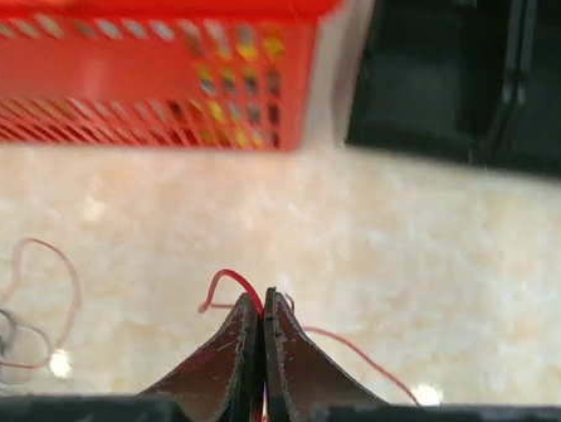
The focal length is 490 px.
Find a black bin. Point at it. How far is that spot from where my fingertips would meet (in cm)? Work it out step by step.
Where the fingertips would meet: at (263, 301), depth ~ 14.9 cm
Black bin: at (435, 78), depth ~ 46.5 cm
Ahead = object depth - fingertip depth = 46.5 - 14.9 = 31.6 cm
Right of the fingertips ~ 15.6 cm
Down from the fingertips ~ -16.8 cm
Total distance = sqrt(ahead**2 + right**2 + down**2) = sqrt(31.6**2 + 15.6**2 + (-16.8)**2) = 39.0 cm
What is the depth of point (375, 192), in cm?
44.1
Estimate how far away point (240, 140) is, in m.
0.431
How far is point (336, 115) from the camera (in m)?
0.464
